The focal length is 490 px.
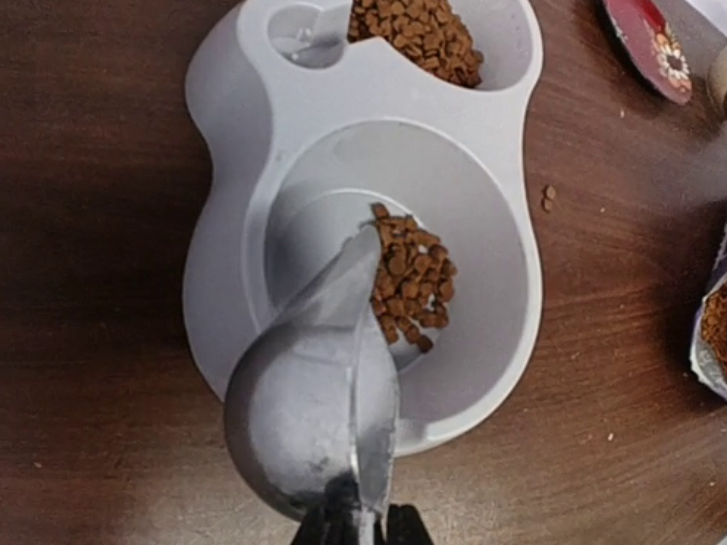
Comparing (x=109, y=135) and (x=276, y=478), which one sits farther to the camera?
(x=109, y=135)

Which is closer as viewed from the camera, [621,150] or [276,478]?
[276,478]

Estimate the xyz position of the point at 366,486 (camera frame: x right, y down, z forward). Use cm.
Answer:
(0.1, 4.2, 9.2)

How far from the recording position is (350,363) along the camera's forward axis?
3.88 inches

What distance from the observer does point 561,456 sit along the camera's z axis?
0.28 metres

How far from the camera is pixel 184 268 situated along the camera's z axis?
7.85 inches

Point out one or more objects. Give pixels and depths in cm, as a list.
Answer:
- red plate (645, 37): 42.6 cm
- metal scoop (312, 412): 9.5 cm
- grey double bowl (234, 97): 18.7 cm

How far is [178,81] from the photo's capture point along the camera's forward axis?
0.21 metres

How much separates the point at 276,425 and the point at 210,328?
91 mm

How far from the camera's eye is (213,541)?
0.601ft

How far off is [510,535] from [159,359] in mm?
213

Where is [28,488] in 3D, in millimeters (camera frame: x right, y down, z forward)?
(-134, 87, 154)

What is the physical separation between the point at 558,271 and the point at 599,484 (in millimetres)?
148

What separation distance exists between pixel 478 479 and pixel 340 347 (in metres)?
0.19

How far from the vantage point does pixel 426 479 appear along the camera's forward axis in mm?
232

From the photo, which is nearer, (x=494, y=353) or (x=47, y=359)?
(x=47, y=359)

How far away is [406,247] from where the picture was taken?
0.24 meters

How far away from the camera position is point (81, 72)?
190 millimetres
